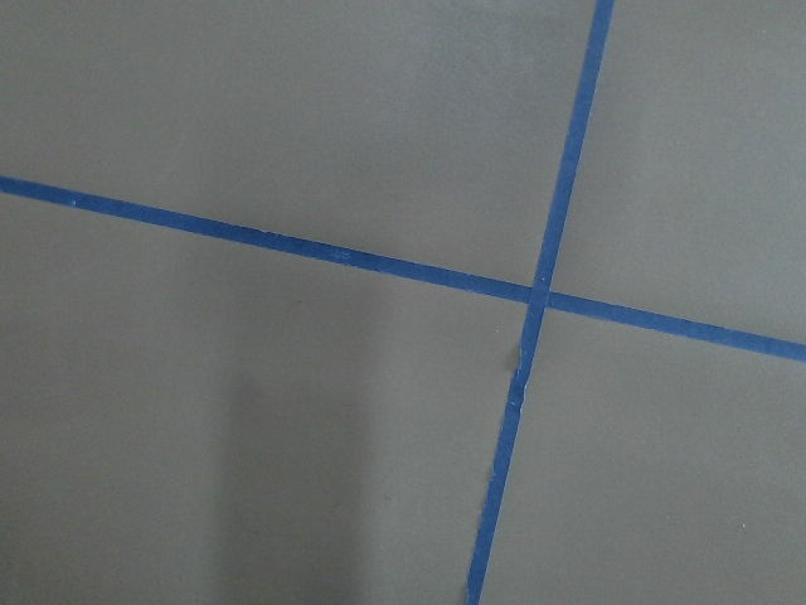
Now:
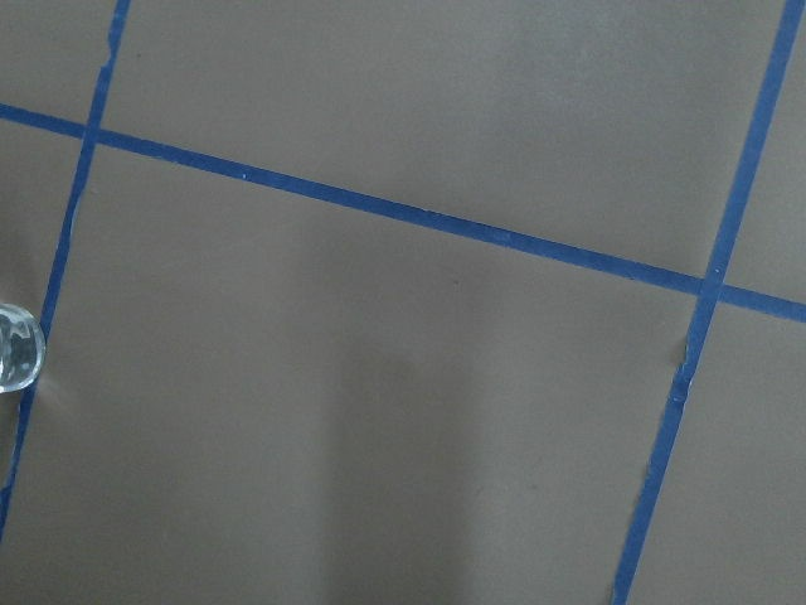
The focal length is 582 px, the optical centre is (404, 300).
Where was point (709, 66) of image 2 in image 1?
[526, 83]
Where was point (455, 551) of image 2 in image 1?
[313, 569]
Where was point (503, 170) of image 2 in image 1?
[338, 189]
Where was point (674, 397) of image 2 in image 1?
[512, 401]
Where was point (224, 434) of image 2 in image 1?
[69, 472]
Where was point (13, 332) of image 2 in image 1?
out of view
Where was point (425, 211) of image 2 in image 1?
[263, 232]
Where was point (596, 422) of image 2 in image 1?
[441, 431]
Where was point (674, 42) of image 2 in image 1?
[493, 60]
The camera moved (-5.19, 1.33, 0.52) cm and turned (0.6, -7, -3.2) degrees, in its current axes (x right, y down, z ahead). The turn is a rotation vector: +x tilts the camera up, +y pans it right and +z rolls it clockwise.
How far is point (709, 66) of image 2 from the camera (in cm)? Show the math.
In image 1: (526, 83)
Lens distortion: small
Without the rotation = (526, 83) rotated by (-0.6, 7, 3.2) degrees = (614, 92)
Parallax in x = 614 - 709 = -95 px
Pixels from centre = 614 - 404 = 210 px
Depth = (focal length * move right - pixels from centre * move ahead) / parallax = (582 * (-5.19) - 210 * 0.52) / (-95) = (-3020.58 - 109.2) / (-95) = -3129.78 / (-95) = 32.9 cm
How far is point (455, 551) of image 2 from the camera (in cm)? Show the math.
In image 1: (313, 569)
Lens distortion: small
Without the rotation = (313, 569) rotated by (-0.6, 7, 3.2) degrees = (370, 569)
Parallax in x = 370 - 455 = -85 px
Pixels from centre = 370 - 404 = -34 px
Depth = (focal length * move right - pixels from centre * move ahead) / parallax = (582 * (-5.19) - (-34) * 0.52) / (-85) = (-3020.58 - (-17.68)) / (-85) = -3002.9 / (-85) = 35.3 cm
